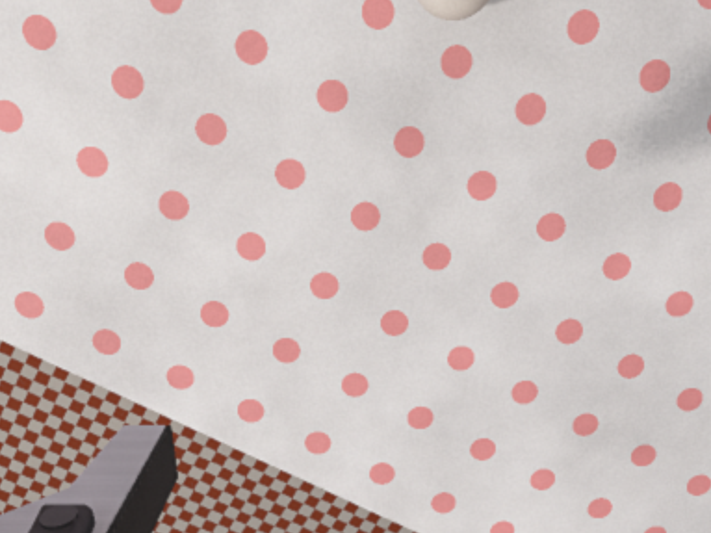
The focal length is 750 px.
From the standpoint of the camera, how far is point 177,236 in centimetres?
21.6

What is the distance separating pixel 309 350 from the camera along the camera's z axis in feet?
0.744

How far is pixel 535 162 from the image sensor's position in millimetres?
209

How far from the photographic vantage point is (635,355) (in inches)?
8.98

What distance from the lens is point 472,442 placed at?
0.237m

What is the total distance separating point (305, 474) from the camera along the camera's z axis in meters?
0.241

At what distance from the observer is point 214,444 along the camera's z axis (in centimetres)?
99.1

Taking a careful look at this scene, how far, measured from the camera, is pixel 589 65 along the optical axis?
0.202 meters
